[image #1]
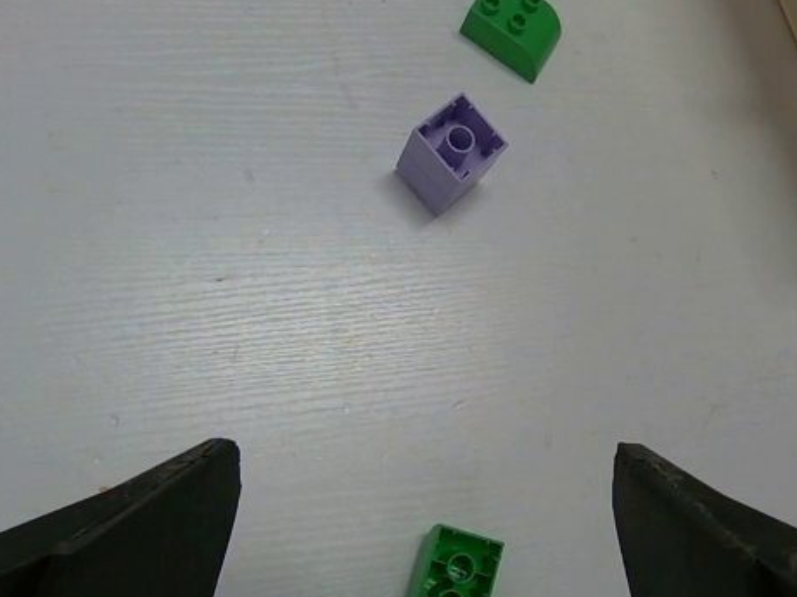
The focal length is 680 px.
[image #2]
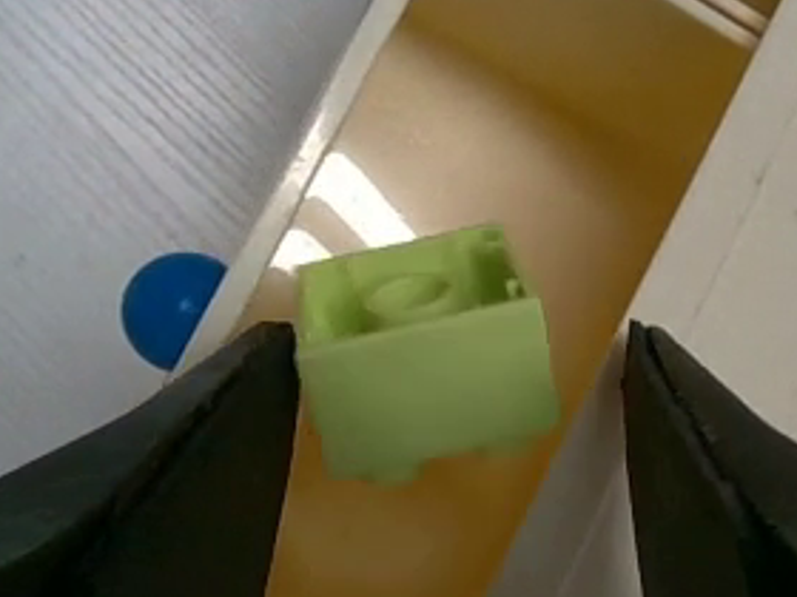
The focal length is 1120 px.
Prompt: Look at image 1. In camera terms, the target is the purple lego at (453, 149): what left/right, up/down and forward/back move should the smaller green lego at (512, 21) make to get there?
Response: 3.0cm left; 7.8cm down; 3.9cm back.

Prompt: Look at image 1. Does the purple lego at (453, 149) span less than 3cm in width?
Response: No.

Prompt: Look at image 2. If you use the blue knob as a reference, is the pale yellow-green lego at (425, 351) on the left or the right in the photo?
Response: Right.

